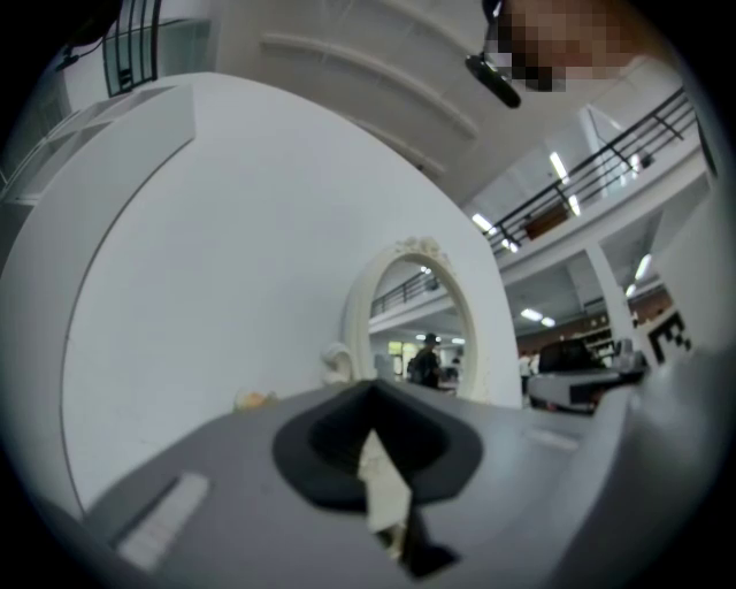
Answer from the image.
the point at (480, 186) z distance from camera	360.9 centimeters
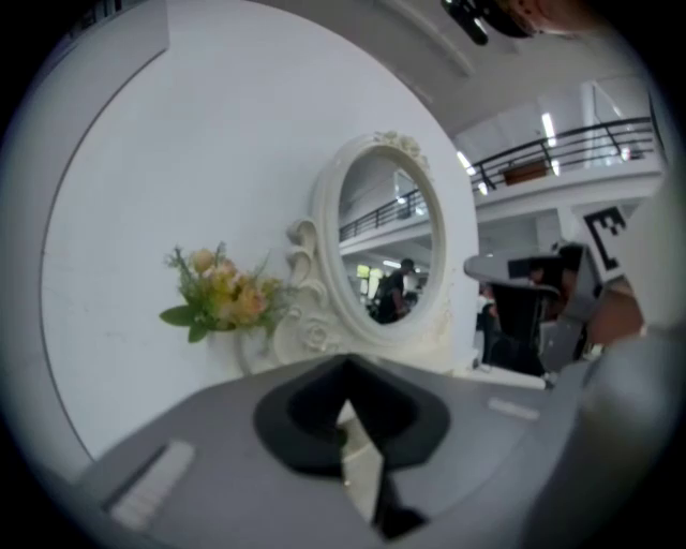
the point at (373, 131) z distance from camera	45.9 centimeters
